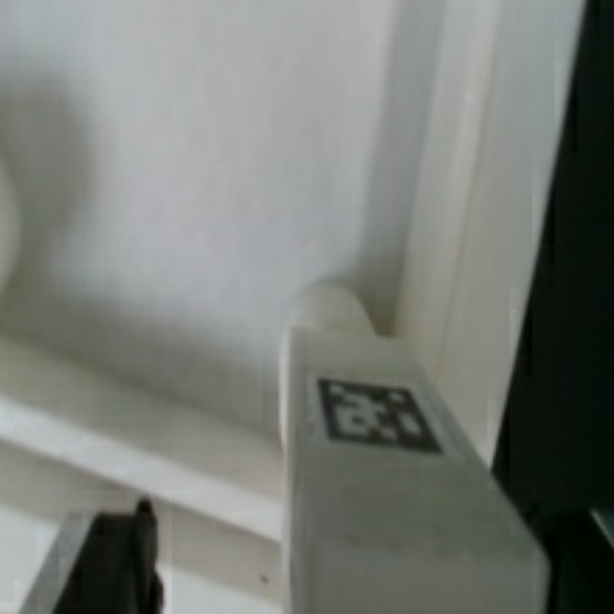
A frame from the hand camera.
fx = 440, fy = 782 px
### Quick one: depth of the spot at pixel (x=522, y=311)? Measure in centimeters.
approximately 12.2 cm

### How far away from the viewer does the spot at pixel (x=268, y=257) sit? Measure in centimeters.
approximately 14.0 cm

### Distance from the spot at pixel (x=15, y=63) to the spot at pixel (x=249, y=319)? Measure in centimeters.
approximately 7.8 cm

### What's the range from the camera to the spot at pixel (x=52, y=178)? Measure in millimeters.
approximately 133 mm

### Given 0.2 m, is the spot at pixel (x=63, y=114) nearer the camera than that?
yep

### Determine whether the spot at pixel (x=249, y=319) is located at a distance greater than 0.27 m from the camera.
nope

